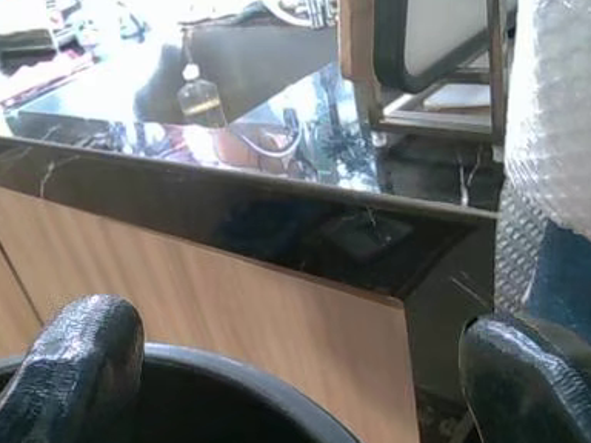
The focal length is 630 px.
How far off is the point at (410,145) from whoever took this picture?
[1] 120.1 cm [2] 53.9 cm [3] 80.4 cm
[2] 53.9 cm
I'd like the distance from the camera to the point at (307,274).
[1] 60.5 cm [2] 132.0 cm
[1] 60.5 cm
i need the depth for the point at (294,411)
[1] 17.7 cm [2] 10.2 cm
[1] 17.7 cm
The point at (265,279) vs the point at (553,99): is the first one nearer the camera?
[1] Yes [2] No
[2] No
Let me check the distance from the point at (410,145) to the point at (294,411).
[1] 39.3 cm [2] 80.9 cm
[1] 39.3 cm
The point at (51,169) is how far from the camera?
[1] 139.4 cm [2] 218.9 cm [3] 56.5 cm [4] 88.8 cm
[4] 88.8 cm
